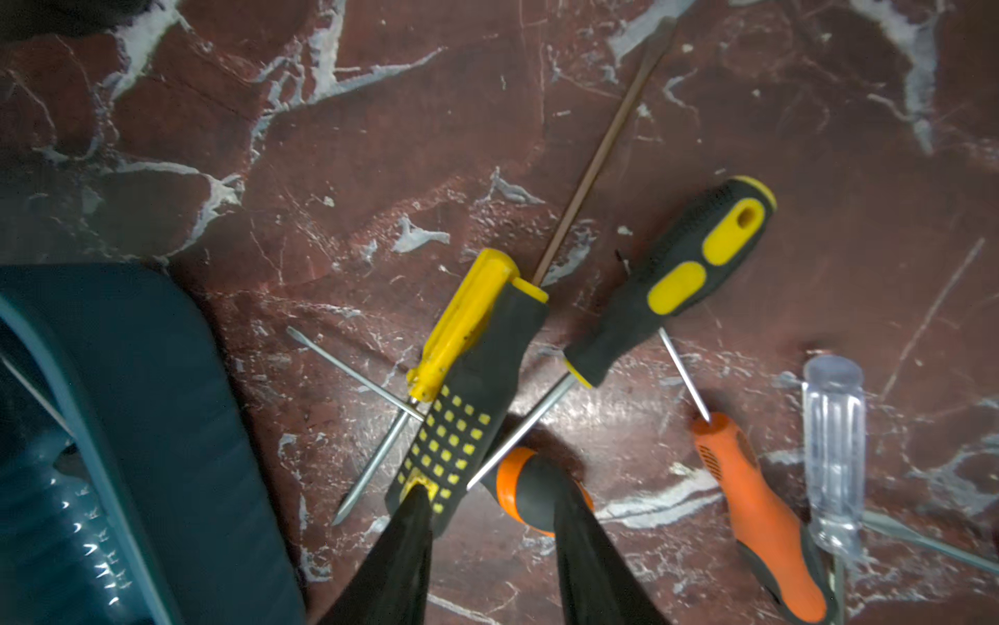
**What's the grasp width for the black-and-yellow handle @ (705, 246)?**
My estimate is 2.1 cm.

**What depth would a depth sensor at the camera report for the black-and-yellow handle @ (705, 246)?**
The depth is 11.2 cm.

